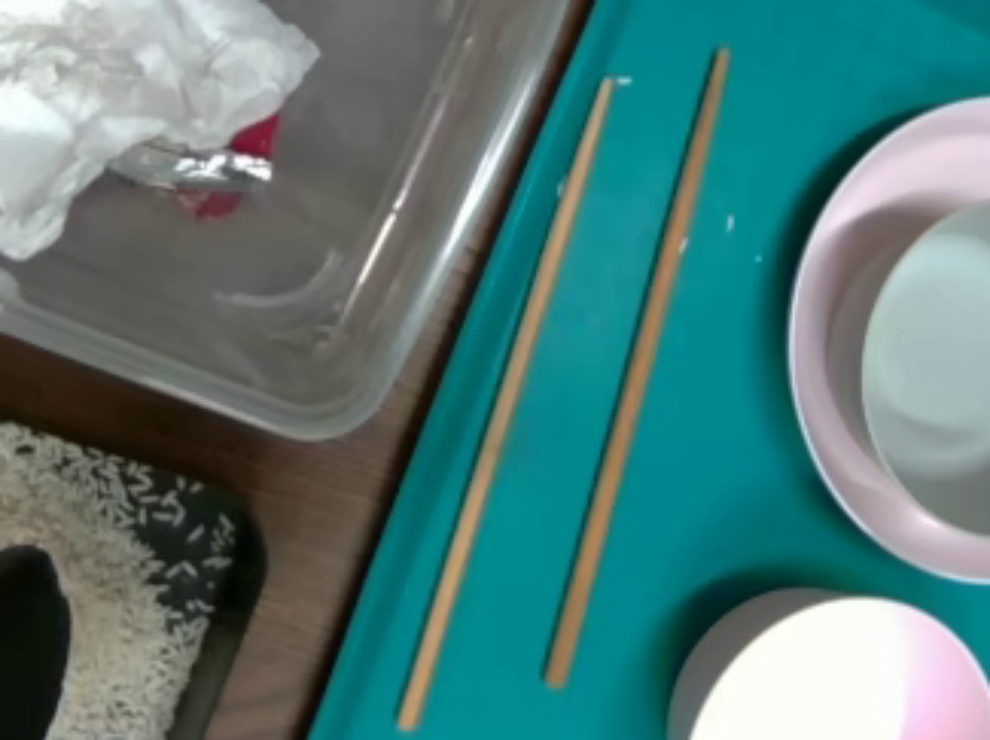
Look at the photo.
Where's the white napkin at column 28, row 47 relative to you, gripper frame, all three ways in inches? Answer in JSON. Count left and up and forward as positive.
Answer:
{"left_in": 5.5, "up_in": 0.2, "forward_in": 7.7}
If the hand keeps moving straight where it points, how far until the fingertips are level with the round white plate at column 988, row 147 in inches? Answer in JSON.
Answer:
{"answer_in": 11.7}
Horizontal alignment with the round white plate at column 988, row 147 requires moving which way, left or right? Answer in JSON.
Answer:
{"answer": "right"}
